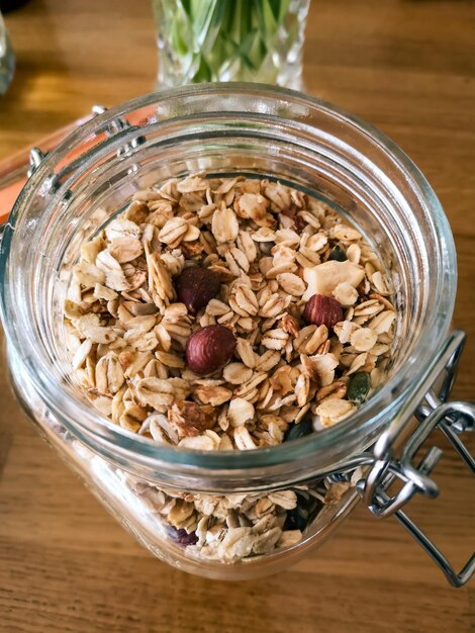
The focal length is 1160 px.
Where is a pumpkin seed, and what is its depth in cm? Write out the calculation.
Position in the image: (302, 513)
Opposite edges: (287, 529), (314, 498)
Size in pixels = √((314 - 287)² + (529 - 498)²) = 41 px
Real size ≈ 1.1 cm
Distance from the camera = focal length × real size / size in pixels = 1160 × 1.1 / 41 = 31.1 cm
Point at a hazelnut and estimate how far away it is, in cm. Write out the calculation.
Position in the image: (209, 349)
Opposite edges: (188, 366), (231, 332)
Size in pixels = √((231 - 188)² + (366 - 332)²) = 55 px
Real size ≈ 1.5 cm
Distance from the camera = focal length × real size / size in pixels = 1160 × 1.5 / 55 = 31.6 cm
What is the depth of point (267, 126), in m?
0.34
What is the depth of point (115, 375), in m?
0.31
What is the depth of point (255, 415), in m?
0.31
